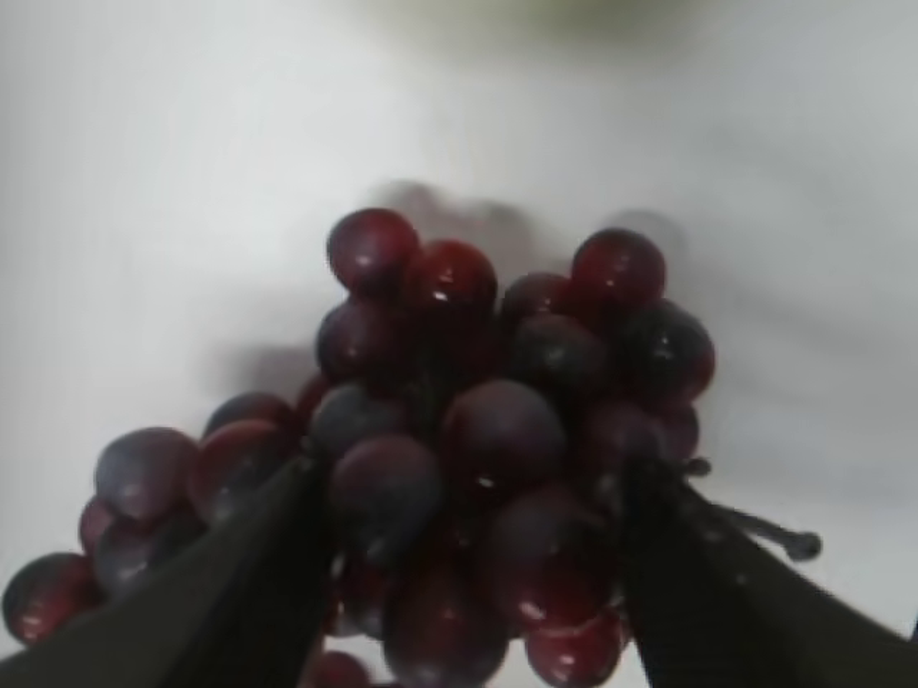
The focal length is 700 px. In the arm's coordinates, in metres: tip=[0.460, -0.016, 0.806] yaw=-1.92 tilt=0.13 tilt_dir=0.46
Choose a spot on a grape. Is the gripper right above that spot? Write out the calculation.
Grape: at (474, 403)
Going straight down, the gripper lands at: (475, 514)
Offset right in the image ~ 0.000 m
Offset up in the image ~ 0.021 m
Image right, in the arm's axes = (cos(yaw), sin(yaw)) = (cos(-1.92), sin(-1.92)) = (-0.342, -0.940)
Image up, in the arm's axes = (-sin(yaw), cos(yaw)) = (0.940, -0.342)
Move = offset right * image right + offset up * image up = 0.000 * (-0.342, -0.940) + 0.021 * (0.940, -0.342) = (0.020, -0.007) m
Target = tip + move = (0.460, -0.016) + (0.020, -0.007) = (0.480, -0.023) m
Distance to move = sqrt(0.020**2 + (-0.007)**2) = 0.021 m
Lined up (within 0.02 m)? 0.021 >= 0.02, so no
